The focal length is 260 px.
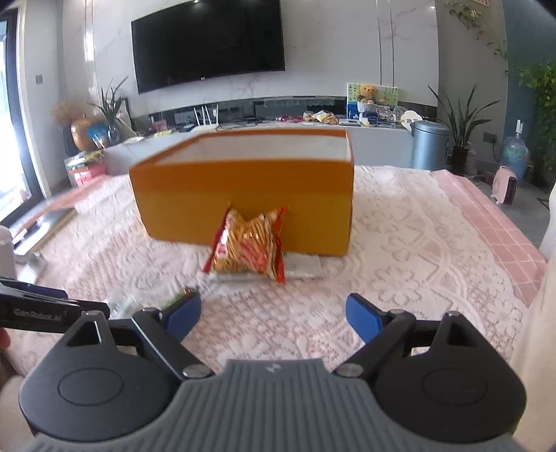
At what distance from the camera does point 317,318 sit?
23.8 centimetres

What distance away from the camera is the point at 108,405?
38 millimetres

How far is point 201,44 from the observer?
1.440m

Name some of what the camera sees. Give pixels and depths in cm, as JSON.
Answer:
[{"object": "orange box", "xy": [243, 195], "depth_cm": 28.6}, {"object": "snack bag", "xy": [250, 247], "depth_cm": 25.5}, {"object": "television", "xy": [209, 42], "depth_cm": 142.7}]

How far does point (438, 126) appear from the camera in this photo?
1270mm

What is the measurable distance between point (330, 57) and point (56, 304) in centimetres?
195.2

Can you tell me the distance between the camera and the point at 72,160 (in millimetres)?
1701

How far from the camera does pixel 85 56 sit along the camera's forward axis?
4.962 feet

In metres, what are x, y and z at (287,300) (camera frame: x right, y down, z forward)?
(0.013, 0.068, 0.260)

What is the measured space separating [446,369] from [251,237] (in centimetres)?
22.0

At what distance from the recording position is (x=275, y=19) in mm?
1298

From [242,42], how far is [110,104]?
1.245 metres

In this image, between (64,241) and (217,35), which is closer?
(64,241)

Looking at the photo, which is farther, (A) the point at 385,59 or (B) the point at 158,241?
(A) the point at 385,59

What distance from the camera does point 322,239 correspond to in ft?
0.966

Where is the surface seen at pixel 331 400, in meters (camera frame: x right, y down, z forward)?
(0.012, 0.035, 0.046)

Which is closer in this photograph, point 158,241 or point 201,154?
point 158,241

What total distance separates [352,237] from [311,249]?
0.074 meters
